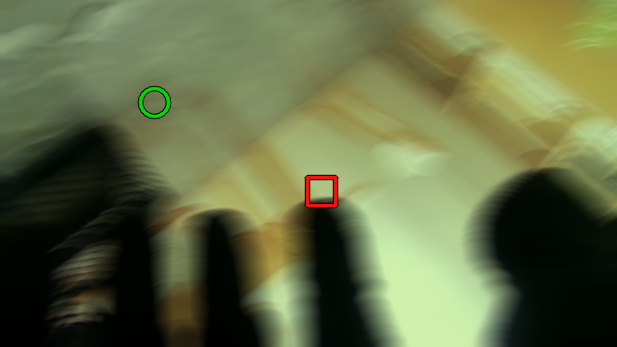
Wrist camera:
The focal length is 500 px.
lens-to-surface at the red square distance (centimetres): 52.1
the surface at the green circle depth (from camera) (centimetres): 22.9
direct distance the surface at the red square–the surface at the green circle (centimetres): 30.9
